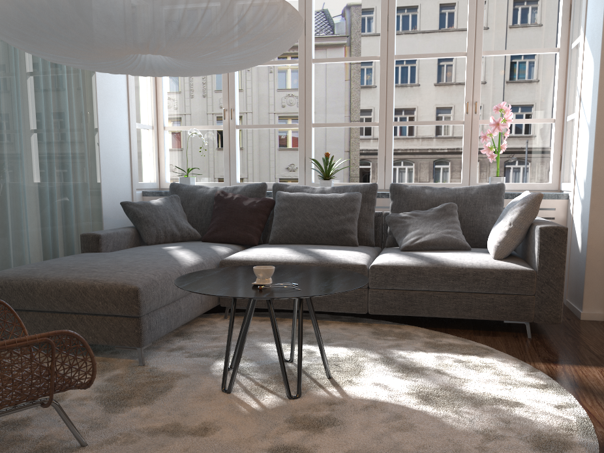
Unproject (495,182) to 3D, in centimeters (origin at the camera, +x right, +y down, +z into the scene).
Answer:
(150, -34, 450)

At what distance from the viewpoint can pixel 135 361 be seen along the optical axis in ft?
9.31

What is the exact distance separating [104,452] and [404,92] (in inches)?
2335

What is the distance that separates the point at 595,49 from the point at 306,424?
122 inches

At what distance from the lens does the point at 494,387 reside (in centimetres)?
245

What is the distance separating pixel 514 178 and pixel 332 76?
20.7 metres

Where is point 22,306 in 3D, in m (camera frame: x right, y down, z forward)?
(-1.40, 0.40, 2.87)

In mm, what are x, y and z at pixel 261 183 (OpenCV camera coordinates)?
(-315, -333, 4567)

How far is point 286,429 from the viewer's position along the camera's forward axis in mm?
2042

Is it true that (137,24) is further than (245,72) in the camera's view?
No

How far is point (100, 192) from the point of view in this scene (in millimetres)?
4444

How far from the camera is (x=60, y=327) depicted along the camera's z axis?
9.33 feet

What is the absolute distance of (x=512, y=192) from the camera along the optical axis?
4454 mm

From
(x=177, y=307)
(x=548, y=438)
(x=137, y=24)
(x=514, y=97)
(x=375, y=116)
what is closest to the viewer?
(x=548, y=438)

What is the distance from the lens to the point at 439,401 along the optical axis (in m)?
2.30

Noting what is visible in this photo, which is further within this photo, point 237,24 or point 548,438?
point 237,24

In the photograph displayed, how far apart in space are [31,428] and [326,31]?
2414 inches

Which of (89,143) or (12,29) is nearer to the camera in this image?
(12,29)

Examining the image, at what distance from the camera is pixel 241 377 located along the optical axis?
8.48ft

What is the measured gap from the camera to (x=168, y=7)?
2.19 meters

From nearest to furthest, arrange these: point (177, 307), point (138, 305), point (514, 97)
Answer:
point (138, 305)
point (177, 307)
point (514, 97)

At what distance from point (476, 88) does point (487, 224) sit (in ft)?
4.13

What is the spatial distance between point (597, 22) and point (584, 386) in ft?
7.89
